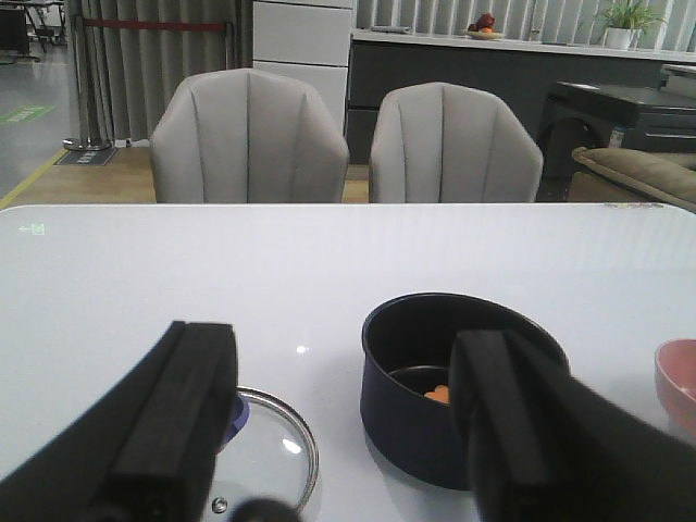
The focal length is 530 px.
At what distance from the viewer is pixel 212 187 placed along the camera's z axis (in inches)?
49.35

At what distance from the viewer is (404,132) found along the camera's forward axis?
133.2 cm

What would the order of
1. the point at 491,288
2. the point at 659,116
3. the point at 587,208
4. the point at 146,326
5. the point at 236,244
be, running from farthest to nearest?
the point at 659,116 → the point at 587,208 → the point at 236,244 → the point at 491,288 → the point at 146,326

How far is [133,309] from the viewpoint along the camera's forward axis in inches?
24.17

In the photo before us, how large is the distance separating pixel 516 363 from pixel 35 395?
1.640ft

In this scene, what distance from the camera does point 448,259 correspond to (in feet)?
2.621

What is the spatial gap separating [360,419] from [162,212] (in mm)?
546

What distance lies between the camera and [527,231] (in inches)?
36.41

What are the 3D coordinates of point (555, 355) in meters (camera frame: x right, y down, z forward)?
(0.166, 0.093, 0.433)

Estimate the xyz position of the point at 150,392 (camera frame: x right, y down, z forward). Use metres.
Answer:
(-0.033, 0.025, 0.089)

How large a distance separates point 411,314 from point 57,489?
0.460 meters

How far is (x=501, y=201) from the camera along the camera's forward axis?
1387mm

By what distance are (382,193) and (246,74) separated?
1.400ft

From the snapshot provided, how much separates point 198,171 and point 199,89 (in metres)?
0.182

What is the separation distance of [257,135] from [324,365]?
84.9 centimetres

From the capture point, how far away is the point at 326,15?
2.566m

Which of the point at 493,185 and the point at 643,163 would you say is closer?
the point at 493,185

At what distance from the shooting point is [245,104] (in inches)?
50.00

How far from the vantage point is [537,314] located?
2.201ft

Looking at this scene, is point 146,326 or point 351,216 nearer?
point 146,326

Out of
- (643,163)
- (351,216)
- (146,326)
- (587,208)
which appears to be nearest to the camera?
(146,326)

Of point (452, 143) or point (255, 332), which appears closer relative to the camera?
point (255, 332)

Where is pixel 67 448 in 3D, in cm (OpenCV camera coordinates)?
(-3.9, 2.9, 7.5)
